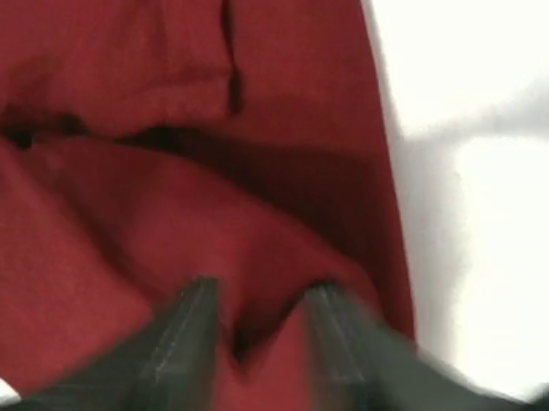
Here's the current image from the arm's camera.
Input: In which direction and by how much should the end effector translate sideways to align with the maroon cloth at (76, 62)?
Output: Best guess: 63 mm to the left.
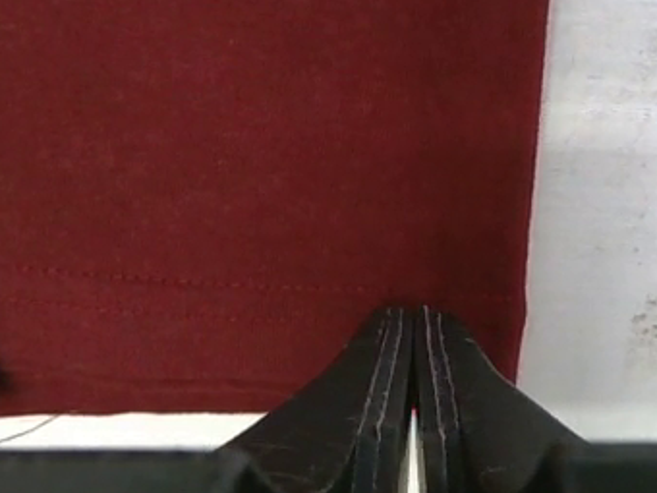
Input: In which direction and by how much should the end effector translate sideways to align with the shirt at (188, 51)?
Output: Best guess: 37 mm to the left.
